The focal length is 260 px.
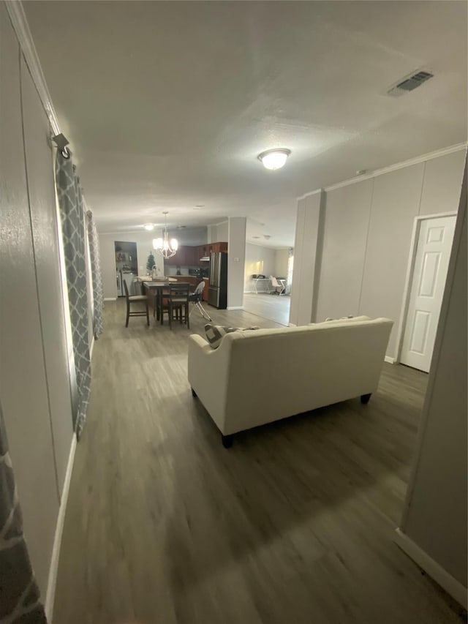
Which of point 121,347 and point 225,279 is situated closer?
point 121,347

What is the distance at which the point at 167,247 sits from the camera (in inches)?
264

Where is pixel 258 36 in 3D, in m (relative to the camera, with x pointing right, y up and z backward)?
(0.12, 1.35, -1.28)

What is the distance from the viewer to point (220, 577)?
1.16m

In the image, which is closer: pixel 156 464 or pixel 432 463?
pixel 432 463

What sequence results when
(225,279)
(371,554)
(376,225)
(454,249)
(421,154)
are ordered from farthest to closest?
1. (225,279)
2. (376,225)
3. (421,154)
4. (371,554)
5. (454,249)

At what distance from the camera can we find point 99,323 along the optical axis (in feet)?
14.7

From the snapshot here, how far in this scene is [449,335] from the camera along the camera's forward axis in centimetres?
108

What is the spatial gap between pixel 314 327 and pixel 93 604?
1.84 meters

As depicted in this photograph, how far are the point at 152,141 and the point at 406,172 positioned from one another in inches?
120

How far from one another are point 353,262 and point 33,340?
411cm

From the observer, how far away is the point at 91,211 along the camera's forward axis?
16.6ft

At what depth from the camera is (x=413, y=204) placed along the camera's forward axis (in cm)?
326

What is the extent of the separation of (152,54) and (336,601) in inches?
107

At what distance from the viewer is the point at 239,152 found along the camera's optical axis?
2.65m

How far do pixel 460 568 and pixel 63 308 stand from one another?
2582 millimetres

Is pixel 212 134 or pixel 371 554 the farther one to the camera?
pixel 212 134

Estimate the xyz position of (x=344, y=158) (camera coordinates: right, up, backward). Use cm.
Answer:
(125, 175, -298)

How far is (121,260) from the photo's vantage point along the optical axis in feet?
28.7

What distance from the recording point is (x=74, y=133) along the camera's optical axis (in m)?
2.15

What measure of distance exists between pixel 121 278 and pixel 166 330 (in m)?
4.68

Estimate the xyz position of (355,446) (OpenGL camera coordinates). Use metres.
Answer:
(0.92, -1.02, -1.99)

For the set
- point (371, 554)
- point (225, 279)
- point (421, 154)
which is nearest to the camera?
point (371, 554)
